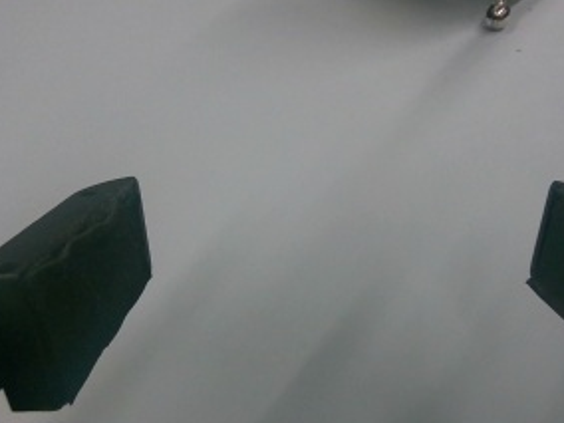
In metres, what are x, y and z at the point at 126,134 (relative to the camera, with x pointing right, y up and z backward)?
(-0.075, 0.037, -0.215)

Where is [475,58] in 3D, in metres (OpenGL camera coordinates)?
(0.092, 0.073, -0.200)

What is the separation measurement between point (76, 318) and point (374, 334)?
92 mm

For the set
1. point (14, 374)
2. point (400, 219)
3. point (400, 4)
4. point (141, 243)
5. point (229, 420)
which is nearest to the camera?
point (14, 374)

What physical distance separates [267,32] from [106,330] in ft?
0.67

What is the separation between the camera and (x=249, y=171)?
0.19 meters

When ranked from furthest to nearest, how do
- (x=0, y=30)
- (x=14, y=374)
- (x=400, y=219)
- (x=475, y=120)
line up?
(x=0, y=30) > (x=475, y=120) > (x=400, y=219) > (x=14, y=374)

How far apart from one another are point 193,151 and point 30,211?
0.07 meters

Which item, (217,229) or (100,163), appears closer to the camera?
(217,229)

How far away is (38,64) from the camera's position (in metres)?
0.27

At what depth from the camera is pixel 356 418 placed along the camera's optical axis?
12.2 cm

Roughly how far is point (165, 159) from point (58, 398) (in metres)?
0.14

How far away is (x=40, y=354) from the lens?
65 mm

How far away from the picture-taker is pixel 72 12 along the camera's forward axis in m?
0.30

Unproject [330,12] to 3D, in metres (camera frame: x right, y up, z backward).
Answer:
(0.028, 0.112, -0.243)

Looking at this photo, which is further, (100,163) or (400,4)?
(400,4)

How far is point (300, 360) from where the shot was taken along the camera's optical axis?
0.14 meters

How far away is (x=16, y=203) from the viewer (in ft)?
0.66

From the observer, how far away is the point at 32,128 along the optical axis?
23.2cm

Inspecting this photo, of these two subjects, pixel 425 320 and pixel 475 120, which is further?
pixel 475 120

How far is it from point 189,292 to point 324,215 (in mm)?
57

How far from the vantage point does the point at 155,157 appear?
201 mm

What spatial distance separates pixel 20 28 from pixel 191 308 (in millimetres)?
255
